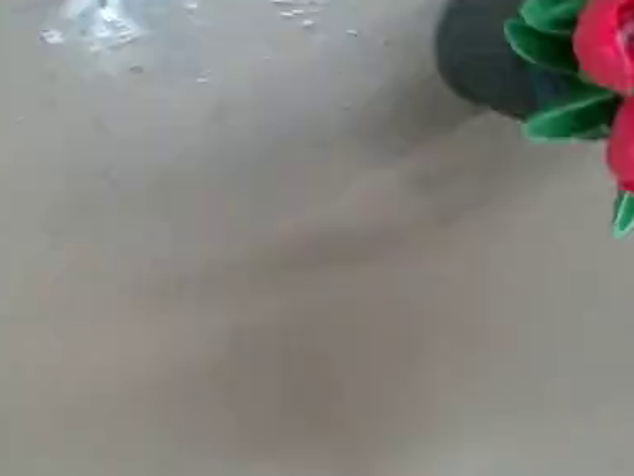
The spot at x=155, y=258 lies at roughly 0.54 m from the camera.
From the spot at x=474, y=308 to the spot at x=155, y=258 it is 0.28 m.
The estimated depth of the spot at x=284, y=131 from the camera is 0.52 m.
From the spot at x=381, y=393 to the spot at x=15, y=202 it is 0.36 m.
The camera is separated from the spot at x=349, y=54 by 0.51 m.
